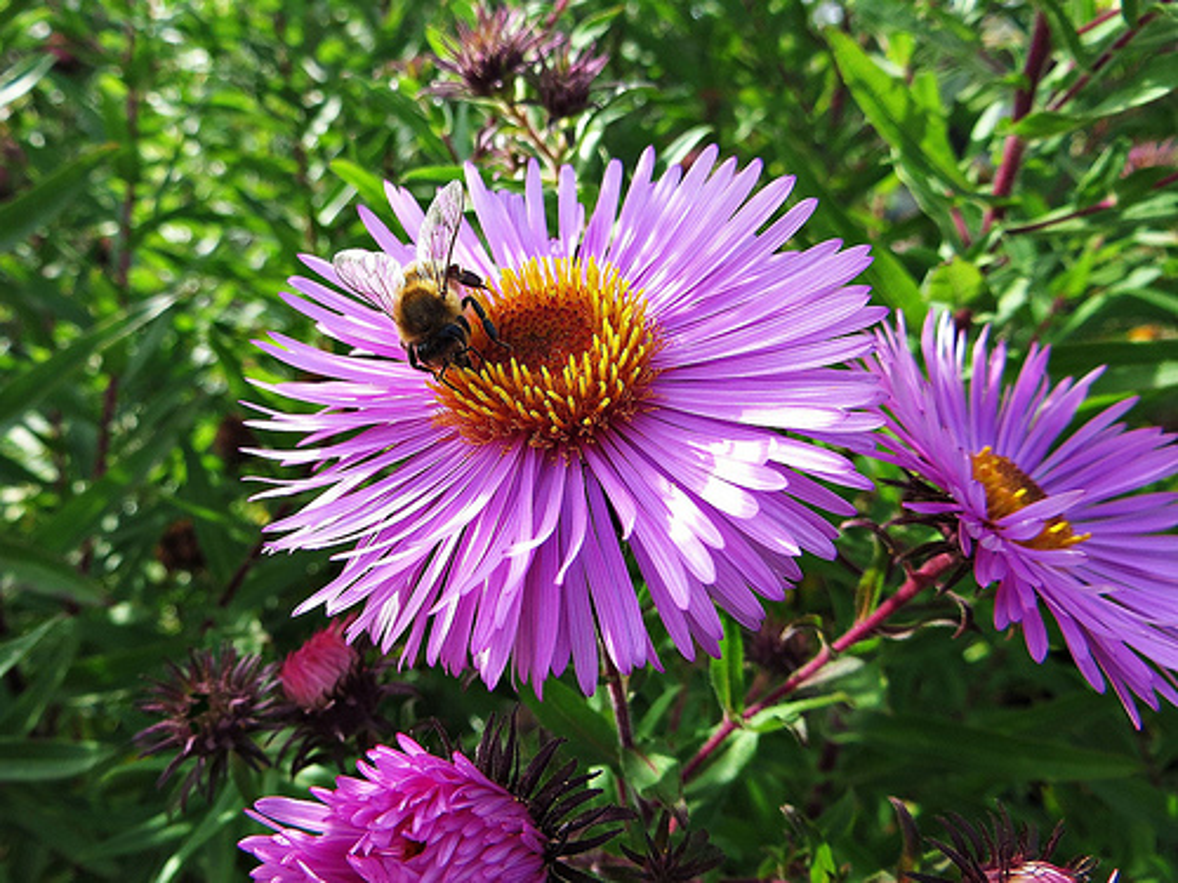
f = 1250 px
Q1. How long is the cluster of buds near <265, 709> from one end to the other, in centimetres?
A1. 2.1 centimetres

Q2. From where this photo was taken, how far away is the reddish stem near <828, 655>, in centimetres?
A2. 9.7 centimetres

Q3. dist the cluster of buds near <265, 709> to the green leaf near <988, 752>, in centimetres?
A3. 6.3 centimetres

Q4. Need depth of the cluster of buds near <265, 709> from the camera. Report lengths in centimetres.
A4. 9.6 centimetres

